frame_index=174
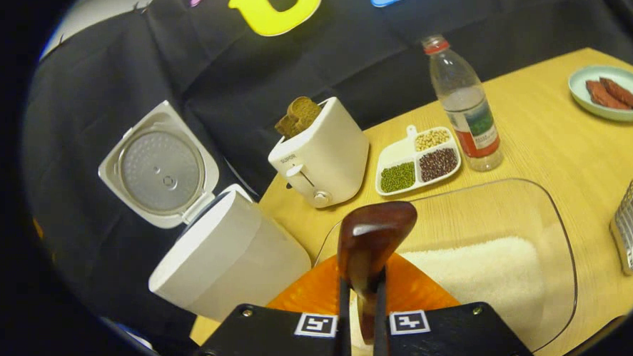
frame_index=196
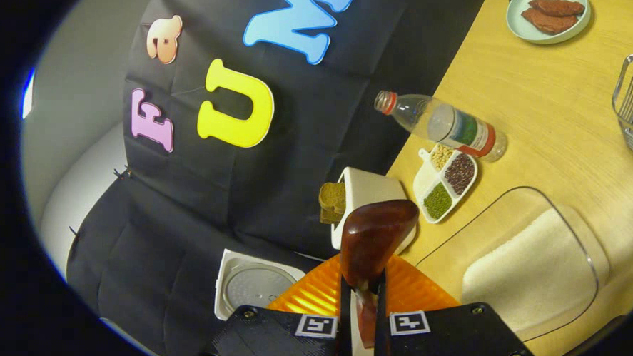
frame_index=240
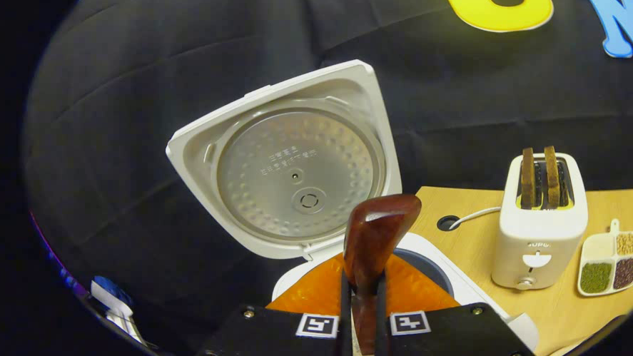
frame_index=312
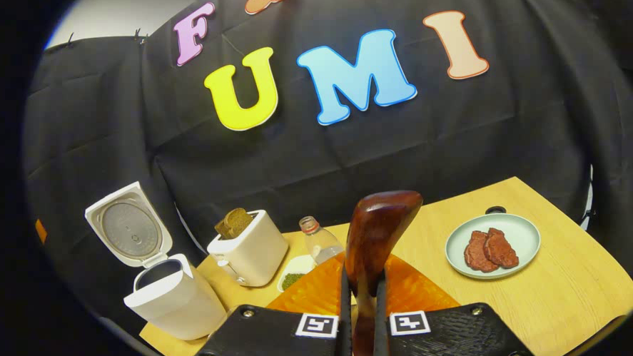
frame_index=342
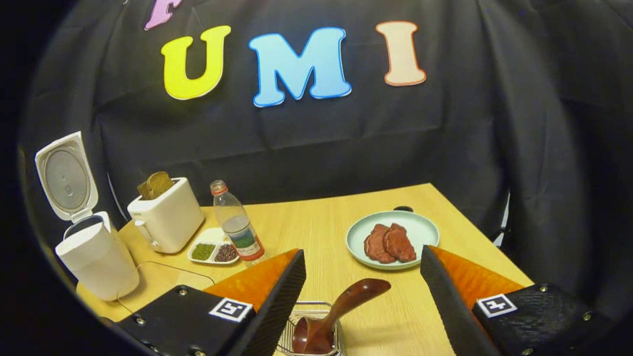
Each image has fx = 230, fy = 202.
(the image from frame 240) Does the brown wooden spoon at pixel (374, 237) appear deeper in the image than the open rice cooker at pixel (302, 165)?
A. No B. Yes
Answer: A. No
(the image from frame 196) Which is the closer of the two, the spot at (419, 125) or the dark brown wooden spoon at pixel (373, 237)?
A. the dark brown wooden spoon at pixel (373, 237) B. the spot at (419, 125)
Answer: A. the dark brown wooden spoon at pixel (373, 237)
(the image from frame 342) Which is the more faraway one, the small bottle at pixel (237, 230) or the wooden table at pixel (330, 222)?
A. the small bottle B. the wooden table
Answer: B. the wooden table
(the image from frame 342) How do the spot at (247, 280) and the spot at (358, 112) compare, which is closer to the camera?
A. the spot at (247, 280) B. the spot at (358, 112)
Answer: A. the spot at (247, 280)
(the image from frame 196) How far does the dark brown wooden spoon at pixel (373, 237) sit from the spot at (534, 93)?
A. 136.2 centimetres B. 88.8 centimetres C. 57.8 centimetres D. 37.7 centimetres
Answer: D. 37.7 centimetres
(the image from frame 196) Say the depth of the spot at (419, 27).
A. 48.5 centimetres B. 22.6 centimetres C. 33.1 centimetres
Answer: A. 48.5 centimetres
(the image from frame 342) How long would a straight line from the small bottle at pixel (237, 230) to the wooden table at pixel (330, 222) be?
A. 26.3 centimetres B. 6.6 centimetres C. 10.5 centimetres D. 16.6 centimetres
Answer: A. 26.3 centimetres
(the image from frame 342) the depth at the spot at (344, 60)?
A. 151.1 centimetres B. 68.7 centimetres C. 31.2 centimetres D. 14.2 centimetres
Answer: B. 68.7 centimetres
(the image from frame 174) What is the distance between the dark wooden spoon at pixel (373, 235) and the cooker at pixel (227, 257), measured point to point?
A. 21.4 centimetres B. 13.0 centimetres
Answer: A. 21.4 centimetres
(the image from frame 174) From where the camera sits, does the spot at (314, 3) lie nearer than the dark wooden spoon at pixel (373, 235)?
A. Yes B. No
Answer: B. No
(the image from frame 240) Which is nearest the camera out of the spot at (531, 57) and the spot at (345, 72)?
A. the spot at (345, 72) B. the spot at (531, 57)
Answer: A. the spot at (345, 72)
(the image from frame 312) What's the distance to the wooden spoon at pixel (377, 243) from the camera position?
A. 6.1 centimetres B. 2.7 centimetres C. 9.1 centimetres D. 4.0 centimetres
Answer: C. 9.1 centimetres
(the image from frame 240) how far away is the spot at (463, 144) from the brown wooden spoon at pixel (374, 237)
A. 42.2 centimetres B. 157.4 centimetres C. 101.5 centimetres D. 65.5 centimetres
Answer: D. 65.5 centimetres
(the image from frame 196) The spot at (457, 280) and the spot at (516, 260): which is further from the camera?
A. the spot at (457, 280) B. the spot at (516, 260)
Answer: A. the spot at (457, 280)
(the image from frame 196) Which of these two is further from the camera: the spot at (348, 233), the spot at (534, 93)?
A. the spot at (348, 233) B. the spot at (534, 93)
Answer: B. the spot at (534, 93)
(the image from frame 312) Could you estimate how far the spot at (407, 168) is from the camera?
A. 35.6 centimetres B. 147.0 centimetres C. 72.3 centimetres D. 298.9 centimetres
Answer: C. 72.3 centimetres
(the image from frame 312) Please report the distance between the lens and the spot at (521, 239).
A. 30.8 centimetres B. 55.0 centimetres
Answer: A. 30.8 centimetres
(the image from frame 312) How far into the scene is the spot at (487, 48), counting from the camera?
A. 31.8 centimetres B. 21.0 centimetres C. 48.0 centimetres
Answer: C. 48.0 centimetres
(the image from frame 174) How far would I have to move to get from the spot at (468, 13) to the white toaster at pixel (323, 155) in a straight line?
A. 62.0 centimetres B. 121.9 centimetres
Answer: A. 62.0 centimetres
